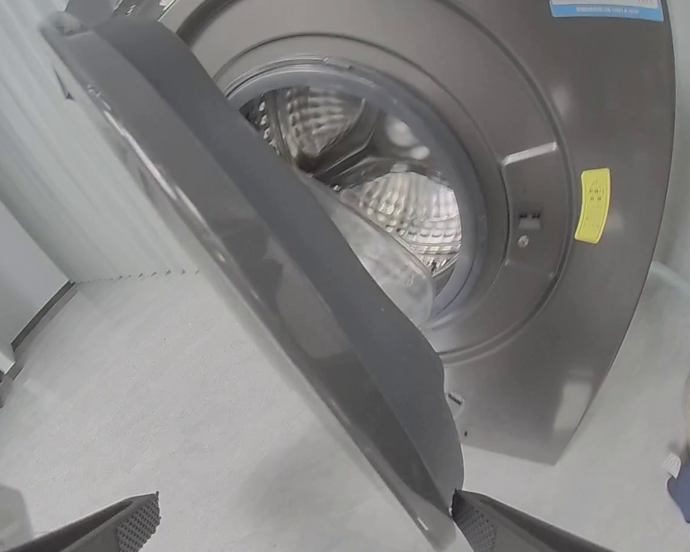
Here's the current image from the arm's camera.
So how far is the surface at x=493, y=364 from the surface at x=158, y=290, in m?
1.795 m
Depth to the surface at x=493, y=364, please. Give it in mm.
349 mm
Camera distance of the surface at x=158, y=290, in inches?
64.7 in
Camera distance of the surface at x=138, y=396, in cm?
95.3 cm
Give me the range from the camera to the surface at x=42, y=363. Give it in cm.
162.6 cm
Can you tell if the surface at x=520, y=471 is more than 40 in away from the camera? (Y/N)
N
